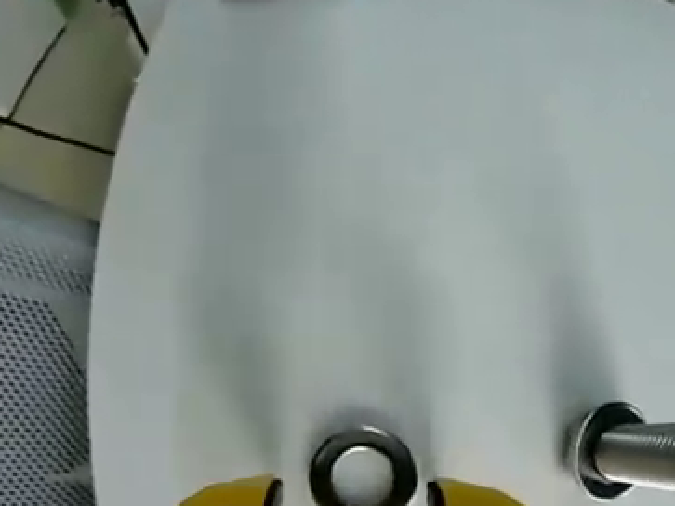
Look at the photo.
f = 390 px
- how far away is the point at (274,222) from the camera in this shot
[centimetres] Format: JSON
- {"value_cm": 15.9}
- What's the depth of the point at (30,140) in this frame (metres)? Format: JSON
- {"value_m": 1.216}
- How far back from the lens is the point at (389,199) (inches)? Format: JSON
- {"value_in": 6.3}
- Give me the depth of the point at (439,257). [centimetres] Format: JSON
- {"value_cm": 14.8}
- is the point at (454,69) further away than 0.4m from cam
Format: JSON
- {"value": false}
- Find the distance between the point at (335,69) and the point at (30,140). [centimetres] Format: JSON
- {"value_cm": 166.3}
